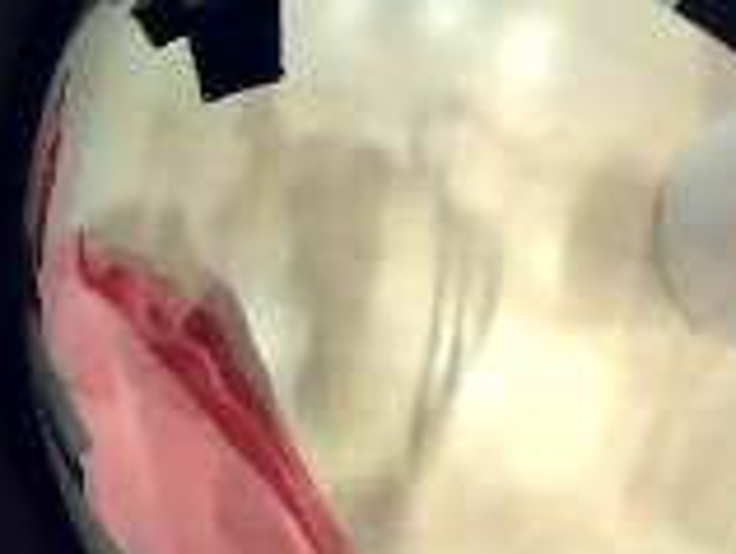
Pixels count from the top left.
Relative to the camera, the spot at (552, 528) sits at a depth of 17.6 cm.
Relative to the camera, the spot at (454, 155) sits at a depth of 17.6 cm.
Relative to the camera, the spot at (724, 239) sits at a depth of 9.2 cm.
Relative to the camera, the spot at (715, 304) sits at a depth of 10.8 cm.
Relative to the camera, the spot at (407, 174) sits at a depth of 18.0 cm.
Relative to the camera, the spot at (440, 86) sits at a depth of 17.6 cm.
